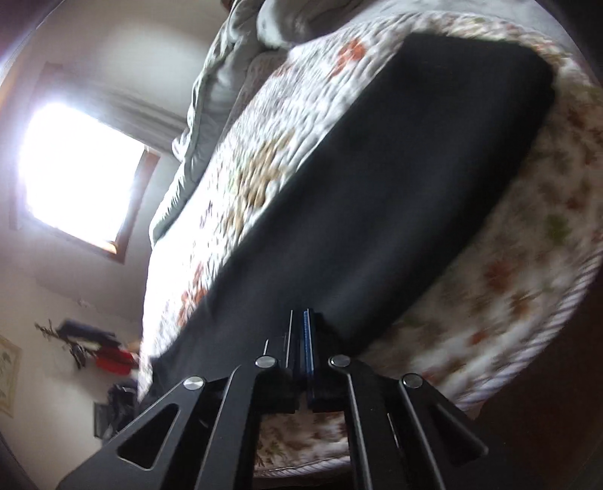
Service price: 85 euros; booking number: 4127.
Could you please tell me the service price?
The service price is 85 euros.
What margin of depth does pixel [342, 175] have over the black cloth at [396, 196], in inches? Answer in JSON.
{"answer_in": 1.1}
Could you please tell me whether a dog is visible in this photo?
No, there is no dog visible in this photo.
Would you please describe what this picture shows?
A black gripper is positioned in front of a long piece of black cloth lying on a floral quilted bedspread, in a tilted view of a room with a bright window and items hanging on the wall.
